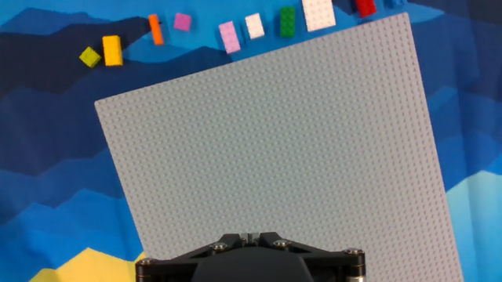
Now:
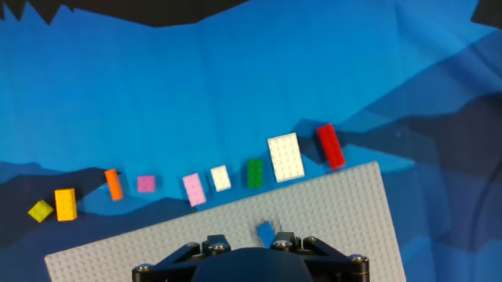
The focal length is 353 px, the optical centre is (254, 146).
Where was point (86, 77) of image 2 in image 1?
out of view
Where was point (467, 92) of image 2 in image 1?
out of view
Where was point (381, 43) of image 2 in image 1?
out of view
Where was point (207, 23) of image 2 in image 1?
out of view
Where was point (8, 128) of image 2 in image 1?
out of view
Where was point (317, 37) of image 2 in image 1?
out of view
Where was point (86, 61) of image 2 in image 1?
out of view
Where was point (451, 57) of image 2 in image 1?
out of view
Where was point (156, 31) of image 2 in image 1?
out of view
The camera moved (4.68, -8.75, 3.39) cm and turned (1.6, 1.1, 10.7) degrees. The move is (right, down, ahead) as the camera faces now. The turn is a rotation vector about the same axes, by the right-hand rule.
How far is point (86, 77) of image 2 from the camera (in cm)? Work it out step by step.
In image 1: out of view, so can't triangulate
Estimated depth ≈ 38.1 cm
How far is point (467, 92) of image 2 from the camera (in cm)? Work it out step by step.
In image 1: out of view, so can't triangulate
Estimated depth ≈ 41.1 cm
